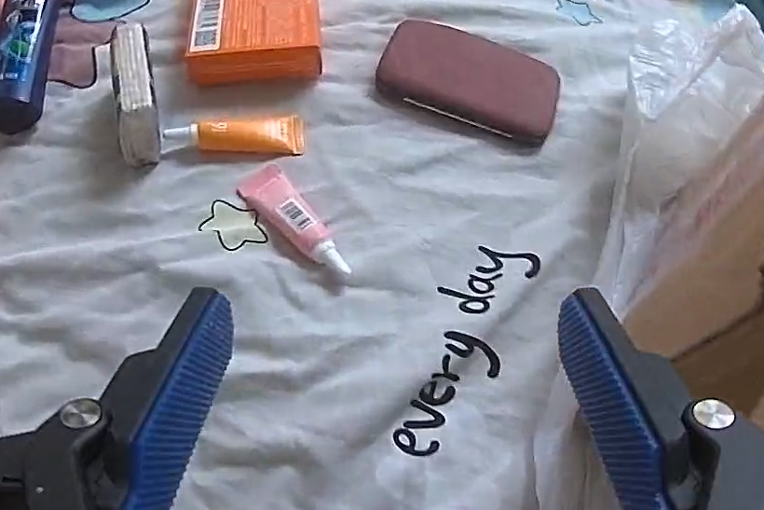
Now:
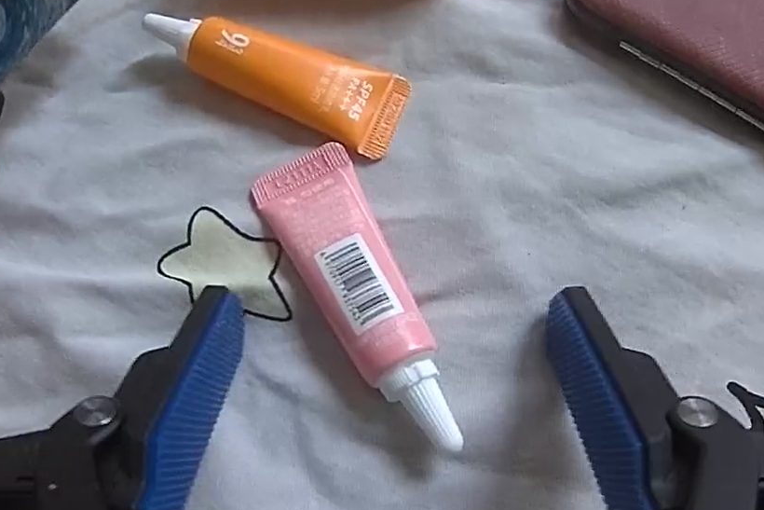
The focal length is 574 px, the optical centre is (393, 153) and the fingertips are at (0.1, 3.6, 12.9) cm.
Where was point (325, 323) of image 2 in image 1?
[283, 238]
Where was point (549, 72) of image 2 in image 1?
[370, 117]
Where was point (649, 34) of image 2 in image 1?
[419, 91]
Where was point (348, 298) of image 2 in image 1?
[293, 222]
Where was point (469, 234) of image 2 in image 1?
[340, 192]
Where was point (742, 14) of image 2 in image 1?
[474, 69]
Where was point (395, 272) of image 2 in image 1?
[311, 211]
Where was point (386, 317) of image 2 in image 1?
[311, 226]
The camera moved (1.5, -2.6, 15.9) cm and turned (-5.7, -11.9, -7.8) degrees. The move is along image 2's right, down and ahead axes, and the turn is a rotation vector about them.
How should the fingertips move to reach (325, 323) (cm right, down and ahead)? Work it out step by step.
Same point in image 1: (283, 238)
Lens distortion: small
With the camera's turn undone = (283, 238) rotated by (5.7, 11.9, 7.8) degrees = (397, 172)
Shift in y = 172 - 323 = -151 px
Pixels from centre = 172 - 153 = 19 px
Depth = (focal length · move down - pixels from centre · move ahead) / shift = (574 · (-2.6) - 19 · 15.9) / (-151) = (-1492.4 - 302.1) / (-151) = -1794.5 / (-151) = 11.9 cm
Right of the camera = (x - centre x) · depth / focal length = (325 - 393) · 11.9 / 574 = -1.4 cm
Down from the camera = (y - centre y) · depth / focal length = (323 - 153) · 11.9 / 574 = 3.5 cm
From the fingertips = (right, down, depth) - fingertips = (-1.4, 3.5, 11.9) - (0.1, 3.6, 12.9) = (-1.5, -0.1, -1.0) cm
Between the fingers? yes
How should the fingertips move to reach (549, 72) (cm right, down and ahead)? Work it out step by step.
Same point in image 1: (370, 117)
Lens distortion: too large to triangulate
Depth ≈ 14.8 cm
Right of the camera = (x - centre x) · depth / focal length = (549 - 393) · 14.8 / 574 = 4.0 cm
Down from the camera = (y - centre y) · depth / focal length = (72 - 153) · 14.8 / 574 = -2.1 cm
From the fingertips = (right, down, depth) - fingertips = (4.0, -2.1, 14.8) - (0.1, 3.6, 12.9) = (3.9, -5.7, 1.9) cm
Between the fingers? no
